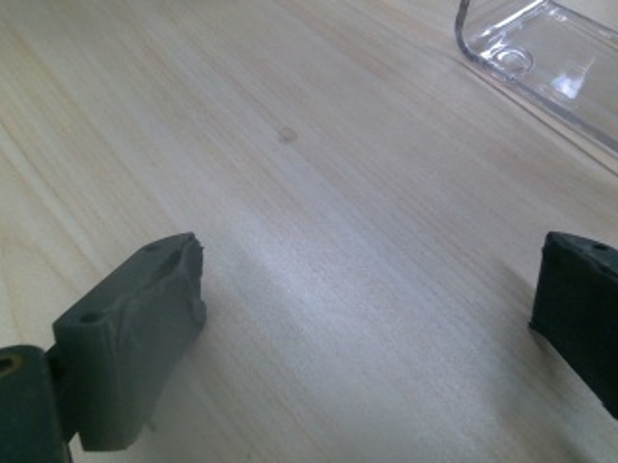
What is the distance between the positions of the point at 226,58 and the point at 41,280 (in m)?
0.093

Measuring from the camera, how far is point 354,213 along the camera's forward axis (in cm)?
11.7

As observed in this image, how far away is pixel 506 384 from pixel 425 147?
0.070m

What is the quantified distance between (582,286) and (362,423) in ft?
0.173

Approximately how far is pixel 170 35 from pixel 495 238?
0.134 m

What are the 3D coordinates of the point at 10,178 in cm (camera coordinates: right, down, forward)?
(-8.9, -1.6, 12.9)

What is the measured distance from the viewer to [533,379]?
93 millimetres

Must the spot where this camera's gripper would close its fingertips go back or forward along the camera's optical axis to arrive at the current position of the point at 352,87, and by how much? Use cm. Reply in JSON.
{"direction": "forward", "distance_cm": 2.8}

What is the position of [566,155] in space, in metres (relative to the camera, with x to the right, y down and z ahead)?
(0.078, -0.023, 0.122)

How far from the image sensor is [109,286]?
0.228 ft

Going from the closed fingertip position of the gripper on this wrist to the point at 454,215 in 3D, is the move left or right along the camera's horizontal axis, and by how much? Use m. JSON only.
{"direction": "right", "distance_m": 0.026}

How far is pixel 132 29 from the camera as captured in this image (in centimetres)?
16.0

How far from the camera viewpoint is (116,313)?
6.3 centimetres

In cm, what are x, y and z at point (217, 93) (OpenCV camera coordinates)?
(-3.0, -4.6, 14.2)

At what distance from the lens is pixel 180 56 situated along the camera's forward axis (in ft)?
0.498

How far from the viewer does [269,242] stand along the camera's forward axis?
0.114 m

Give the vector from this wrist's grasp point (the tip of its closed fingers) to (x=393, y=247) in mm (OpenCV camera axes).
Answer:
(8, -2, -1)

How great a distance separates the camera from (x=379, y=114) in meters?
0.134

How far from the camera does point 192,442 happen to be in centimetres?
9.2

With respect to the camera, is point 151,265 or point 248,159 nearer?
point 151,265

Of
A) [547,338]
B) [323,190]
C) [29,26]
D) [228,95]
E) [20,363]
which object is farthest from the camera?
[29,26]

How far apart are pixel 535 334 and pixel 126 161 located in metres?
0.123

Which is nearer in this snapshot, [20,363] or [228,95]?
[20,363]

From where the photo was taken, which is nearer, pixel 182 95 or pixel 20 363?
pixel 20 363

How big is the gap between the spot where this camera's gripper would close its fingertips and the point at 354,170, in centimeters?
2.7

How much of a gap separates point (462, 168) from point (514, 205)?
0.018 metres

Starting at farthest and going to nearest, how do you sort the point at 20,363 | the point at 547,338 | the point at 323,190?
the point at 323,190, the point at 547,338, the point at 20,363
